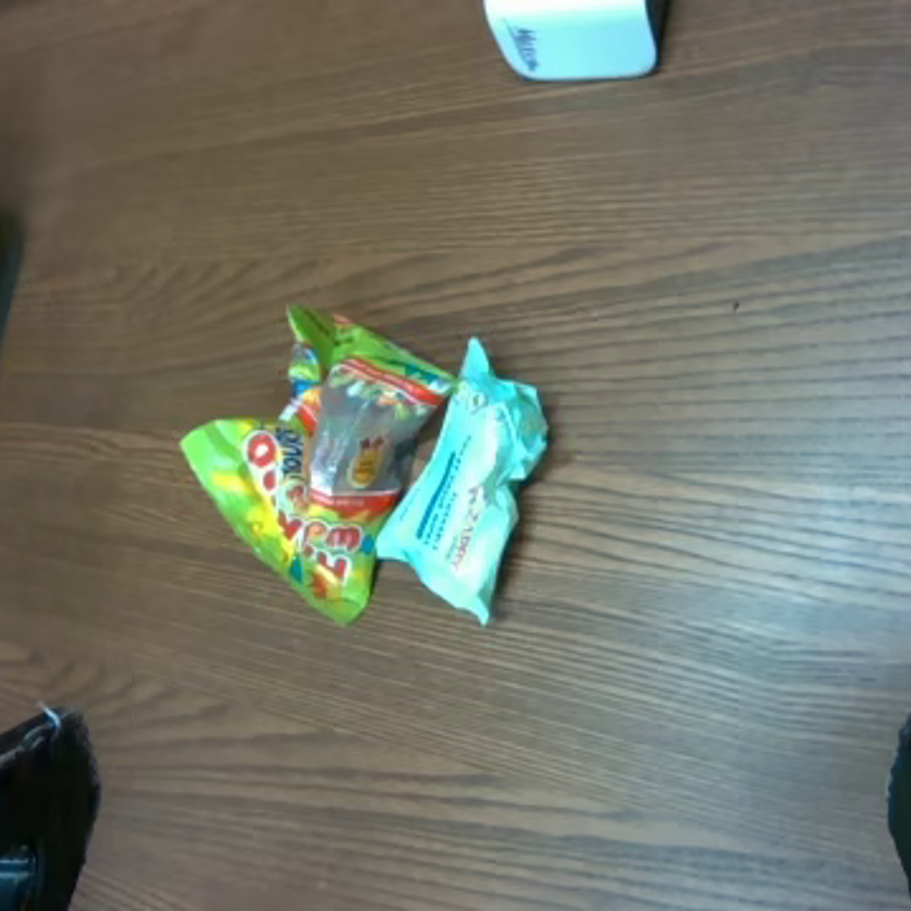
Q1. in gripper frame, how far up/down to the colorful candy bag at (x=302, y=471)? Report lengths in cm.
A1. down by 13.0

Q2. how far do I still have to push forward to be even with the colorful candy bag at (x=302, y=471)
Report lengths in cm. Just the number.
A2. 34.1

